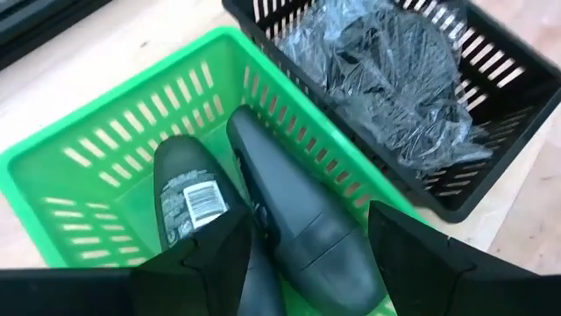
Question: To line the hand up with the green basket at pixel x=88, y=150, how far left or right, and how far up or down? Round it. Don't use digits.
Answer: Left nine centimetres / up two centimetres.

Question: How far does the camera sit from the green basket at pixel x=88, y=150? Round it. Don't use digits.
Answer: Twelve centimetres.

